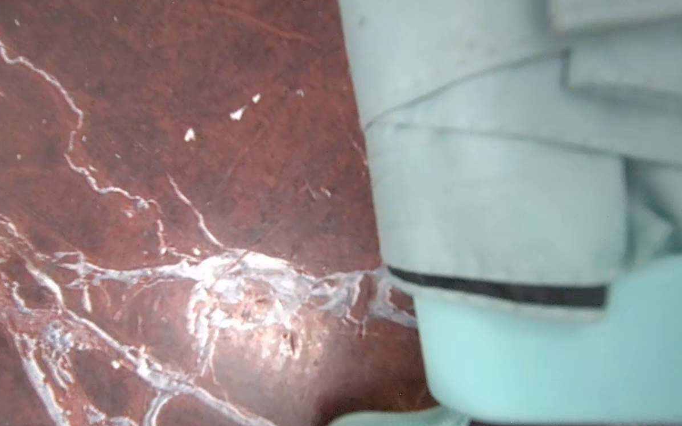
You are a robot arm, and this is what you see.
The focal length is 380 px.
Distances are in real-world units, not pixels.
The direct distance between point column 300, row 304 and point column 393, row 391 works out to 1.2 in.
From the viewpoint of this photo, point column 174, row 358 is 4.3 in away.
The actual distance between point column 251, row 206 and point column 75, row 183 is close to 2.3 in.
